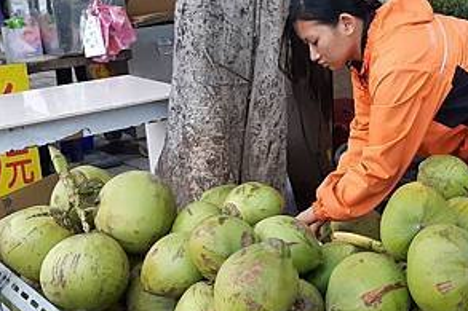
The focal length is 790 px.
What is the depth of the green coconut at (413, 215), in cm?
136.2
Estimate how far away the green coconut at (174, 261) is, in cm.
141.1
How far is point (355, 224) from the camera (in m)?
1.79
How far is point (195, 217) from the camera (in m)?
1.59
